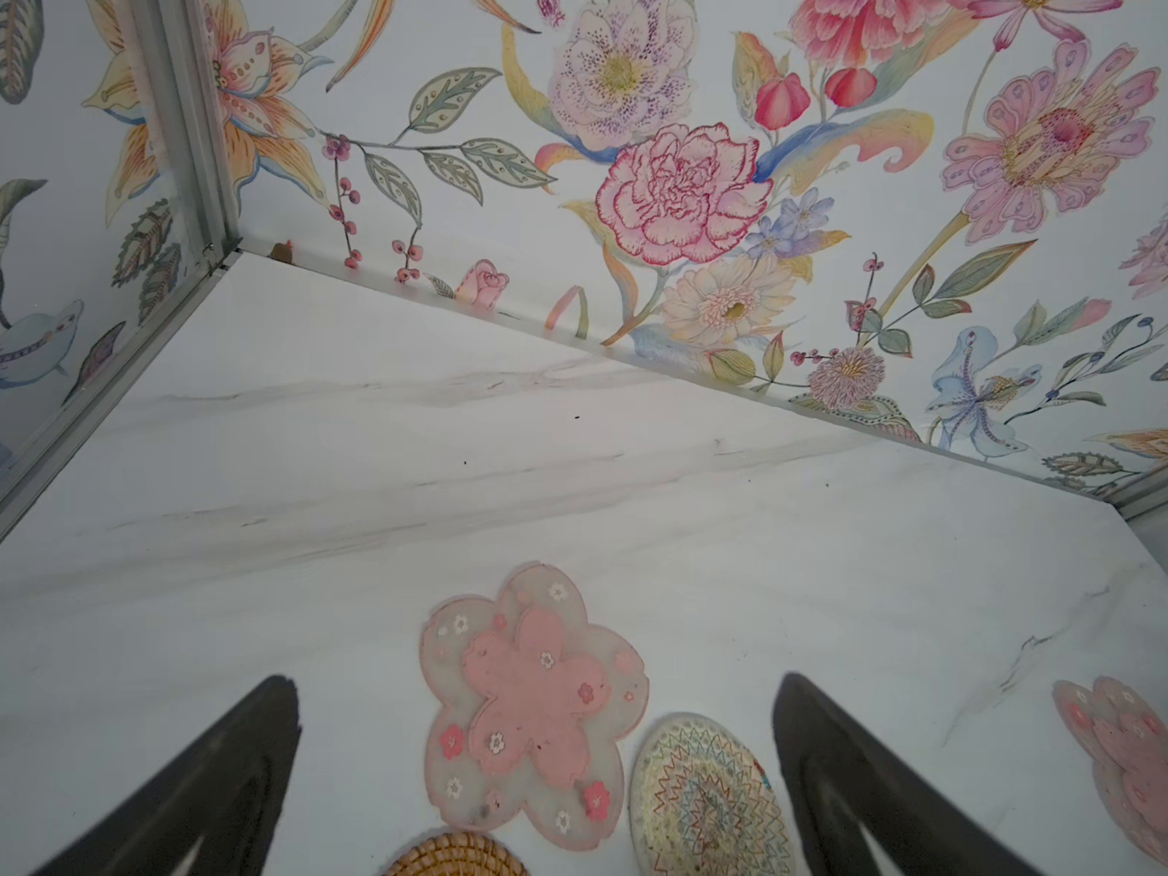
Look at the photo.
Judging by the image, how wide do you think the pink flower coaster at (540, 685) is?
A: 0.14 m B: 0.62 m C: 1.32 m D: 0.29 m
A
